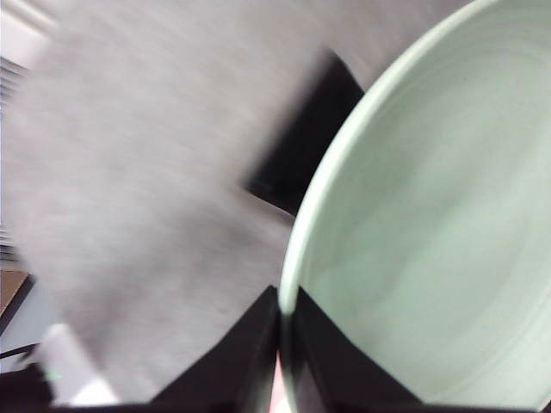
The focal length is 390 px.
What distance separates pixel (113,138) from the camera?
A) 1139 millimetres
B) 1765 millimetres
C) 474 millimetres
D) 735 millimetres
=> C
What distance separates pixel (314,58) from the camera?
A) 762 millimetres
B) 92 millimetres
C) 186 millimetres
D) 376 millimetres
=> D
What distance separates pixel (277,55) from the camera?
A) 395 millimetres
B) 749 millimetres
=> A
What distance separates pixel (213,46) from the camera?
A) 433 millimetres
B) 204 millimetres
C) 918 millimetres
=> A
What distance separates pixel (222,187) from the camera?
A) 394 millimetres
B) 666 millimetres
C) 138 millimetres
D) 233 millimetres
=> A
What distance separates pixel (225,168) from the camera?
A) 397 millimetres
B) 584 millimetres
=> A
